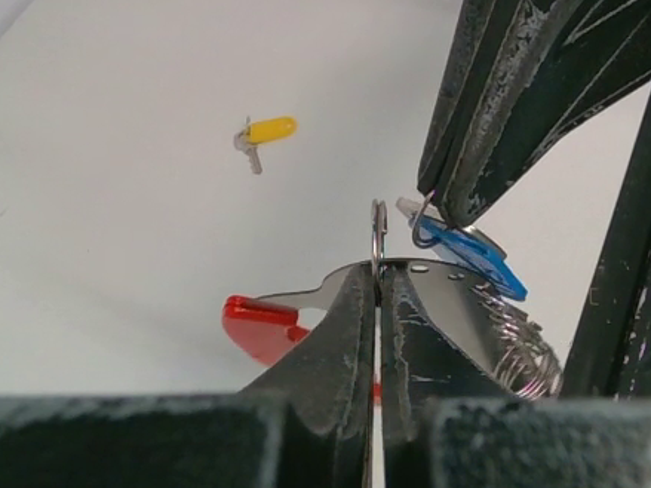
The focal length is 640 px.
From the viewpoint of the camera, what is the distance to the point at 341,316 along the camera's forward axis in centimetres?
11.1

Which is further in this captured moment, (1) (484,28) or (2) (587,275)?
(2) (587,275)

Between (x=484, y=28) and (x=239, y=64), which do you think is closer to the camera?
(x=484, y=28)

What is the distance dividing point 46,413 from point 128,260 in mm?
557

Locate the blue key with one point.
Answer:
[478, 260]

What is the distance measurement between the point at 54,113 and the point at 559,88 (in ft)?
2.177

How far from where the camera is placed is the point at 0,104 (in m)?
0.710

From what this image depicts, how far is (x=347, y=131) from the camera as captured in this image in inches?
22.42

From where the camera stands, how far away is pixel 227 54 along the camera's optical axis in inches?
25.80

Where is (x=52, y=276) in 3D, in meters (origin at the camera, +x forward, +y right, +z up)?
(0.585, -0.237, -0.027)

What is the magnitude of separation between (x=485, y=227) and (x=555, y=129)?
383 mm

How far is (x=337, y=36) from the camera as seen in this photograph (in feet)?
2.053

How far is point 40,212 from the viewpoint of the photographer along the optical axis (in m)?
0.624

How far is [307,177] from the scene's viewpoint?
1.835 feet

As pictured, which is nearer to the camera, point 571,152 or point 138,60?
point 571,152

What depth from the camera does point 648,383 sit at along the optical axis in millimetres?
408

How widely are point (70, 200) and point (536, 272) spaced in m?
0.429

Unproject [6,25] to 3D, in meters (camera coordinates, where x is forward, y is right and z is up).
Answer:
(0.772, -0.374, 0.259)
